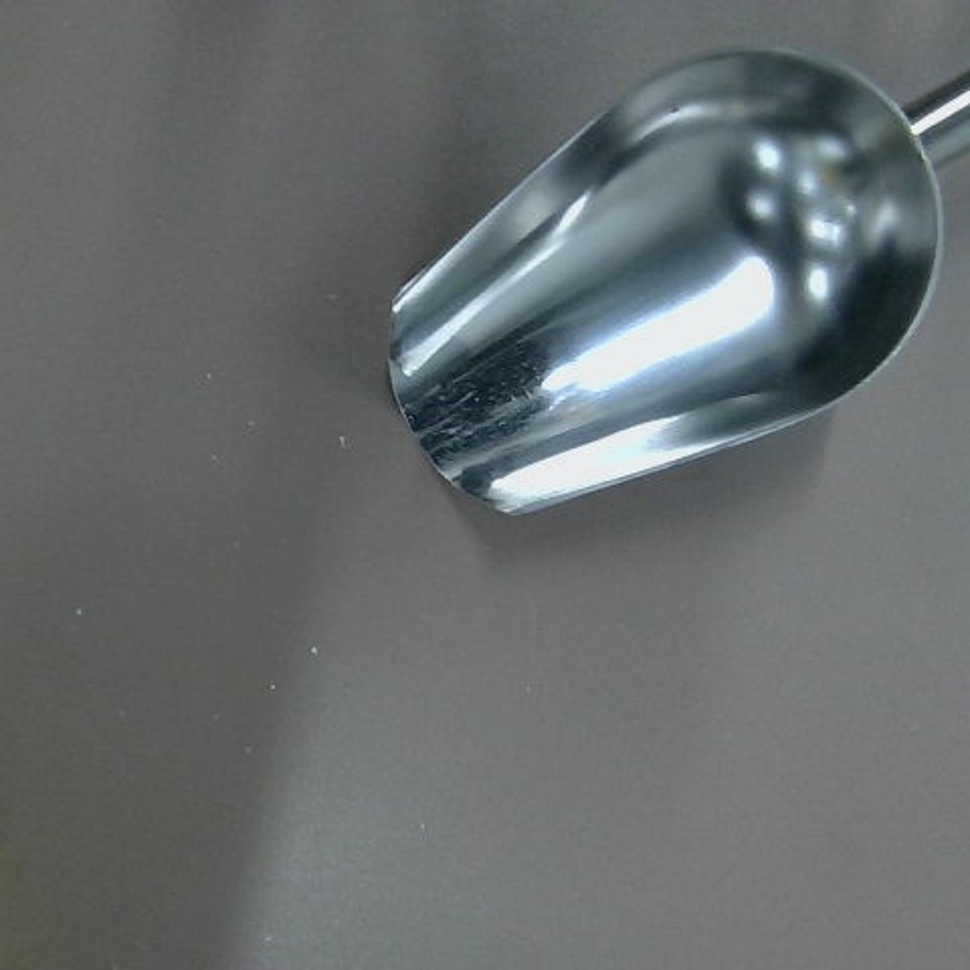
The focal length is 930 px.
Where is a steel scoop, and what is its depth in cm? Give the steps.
Location: (684, 281)
Endpoints: (682, 64), (800, 419)
Size in pixels = √((800 - 682)² + (419 - 64)²) = 374 px
True size ≈ 9.7 cm
Distance = focal length · true size / size in pixels = 930 · 9.7 / 374 = 24.1 cm
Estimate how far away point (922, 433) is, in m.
0.279
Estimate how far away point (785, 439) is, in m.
0.279
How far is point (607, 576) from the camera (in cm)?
27.9
